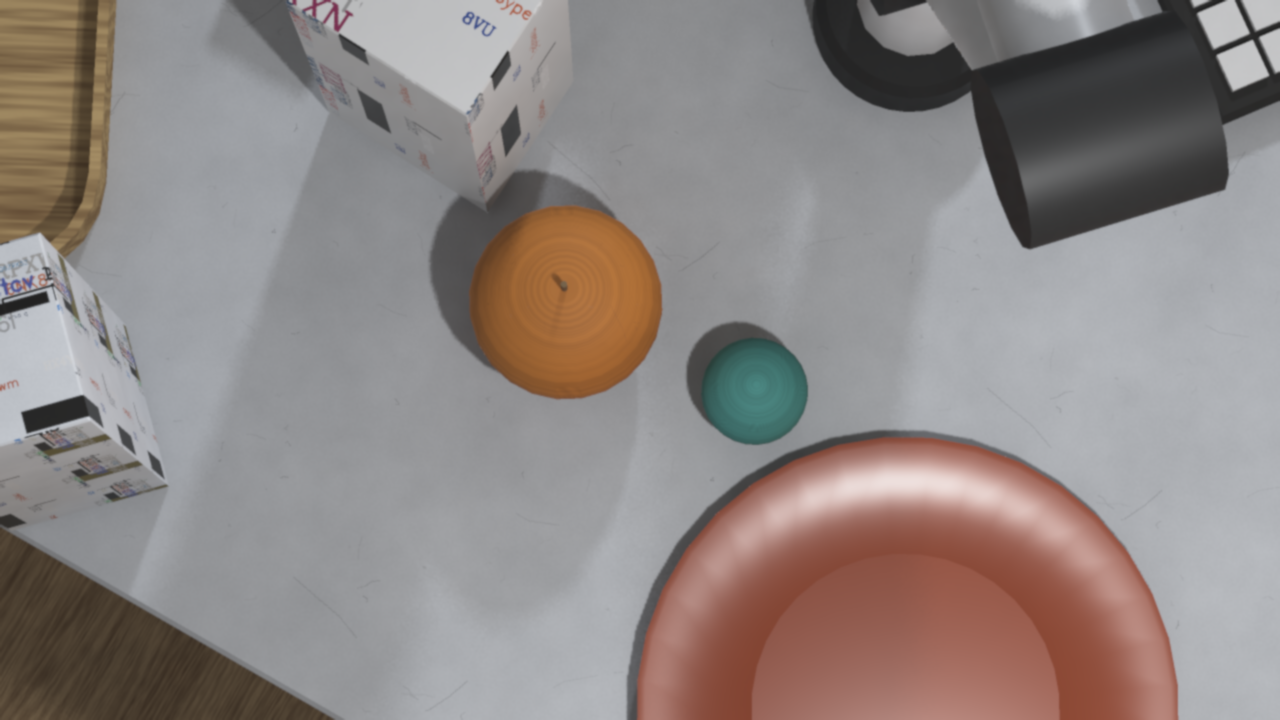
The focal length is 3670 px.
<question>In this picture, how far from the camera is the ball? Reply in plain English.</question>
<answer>Around 4.7 feet.</answer>
